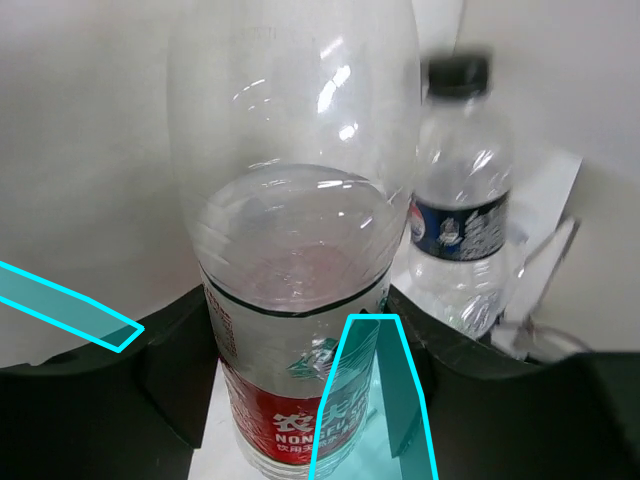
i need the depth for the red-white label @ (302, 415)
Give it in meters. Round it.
0.12 meters.
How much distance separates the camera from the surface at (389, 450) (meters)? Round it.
0.56 meters.
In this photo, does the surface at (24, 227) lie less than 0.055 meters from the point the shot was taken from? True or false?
False.
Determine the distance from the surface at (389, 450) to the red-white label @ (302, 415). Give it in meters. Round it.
0.51 meters.
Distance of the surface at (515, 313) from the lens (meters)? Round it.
0.70 meters.
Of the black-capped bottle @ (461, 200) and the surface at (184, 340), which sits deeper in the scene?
The black-capped bottle @ (461, 200).
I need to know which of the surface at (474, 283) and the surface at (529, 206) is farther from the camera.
The surface at (529, 206).
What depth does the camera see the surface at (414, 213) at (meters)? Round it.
0.24 meters.
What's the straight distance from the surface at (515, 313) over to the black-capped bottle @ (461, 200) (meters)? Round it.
0.58 meters.
